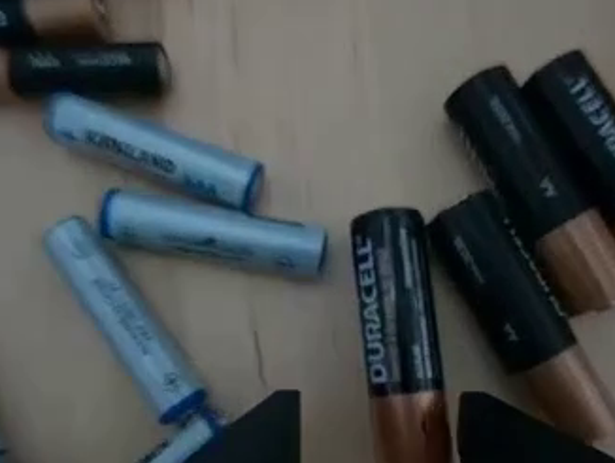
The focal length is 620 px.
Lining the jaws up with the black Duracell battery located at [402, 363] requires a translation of 0.004 m right and 0.010 m up.
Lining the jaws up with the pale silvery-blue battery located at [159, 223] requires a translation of 0.040 m left and 0.031 m up.
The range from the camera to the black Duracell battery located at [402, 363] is 0.105 m.
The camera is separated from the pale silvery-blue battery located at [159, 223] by 0.116 m.
